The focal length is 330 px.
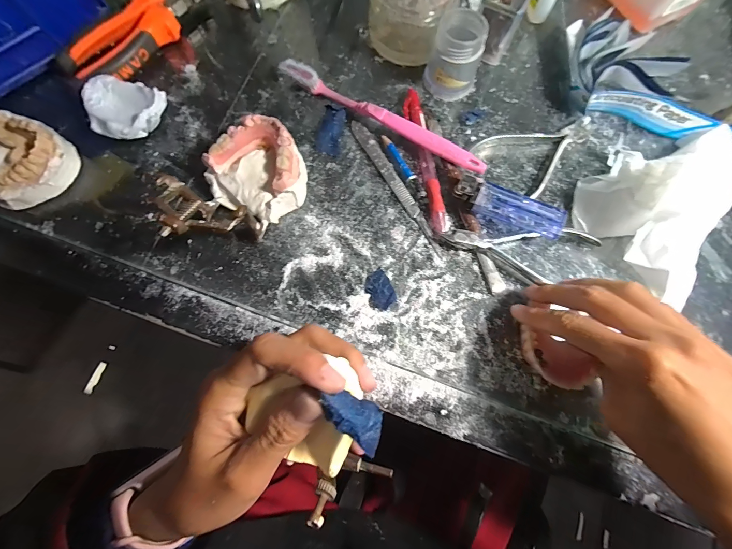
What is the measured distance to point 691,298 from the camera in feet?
0.805

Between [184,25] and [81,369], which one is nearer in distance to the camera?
[184,25]

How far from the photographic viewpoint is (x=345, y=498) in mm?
320

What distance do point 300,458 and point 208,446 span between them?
0.044m

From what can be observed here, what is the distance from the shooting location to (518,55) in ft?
1.001

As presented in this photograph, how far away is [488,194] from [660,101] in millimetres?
166

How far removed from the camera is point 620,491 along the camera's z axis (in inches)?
8.44

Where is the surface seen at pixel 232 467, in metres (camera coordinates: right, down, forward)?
(-0.061, 0.088, 0.149)

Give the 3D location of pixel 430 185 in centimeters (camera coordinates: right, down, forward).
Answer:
(5.1, -7.1, 25.9)

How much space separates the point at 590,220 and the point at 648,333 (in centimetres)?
12.0

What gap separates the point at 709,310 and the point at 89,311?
1448 millimetres

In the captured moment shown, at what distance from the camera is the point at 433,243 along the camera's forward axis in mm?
256

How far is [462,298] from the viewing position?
0.245m

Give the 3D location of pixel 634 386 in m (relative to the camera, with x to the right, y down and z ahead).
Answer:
(0.133, 0.056, 0.162)

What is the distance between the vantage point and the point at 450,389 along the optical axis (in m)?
0.232

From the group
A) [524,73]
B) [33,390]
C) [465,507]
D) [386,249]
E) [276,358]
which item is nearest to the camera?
[276,358]

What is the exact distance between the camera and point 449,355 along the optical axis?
234 millimetres

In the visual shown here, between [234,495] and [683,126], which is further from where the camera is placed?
[683,126]

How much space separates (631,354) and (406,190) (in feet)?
0.591

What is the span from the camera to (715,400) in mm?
146

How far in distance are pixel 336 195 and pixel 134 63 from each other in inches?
8.63

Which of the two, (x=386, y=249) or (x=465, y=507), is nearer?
(x=386, y=249)

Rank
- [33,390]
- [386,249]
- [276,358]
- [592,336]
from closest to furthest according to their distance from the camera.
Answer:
[276,358]
[592,336]
[386,249]
[33,390]
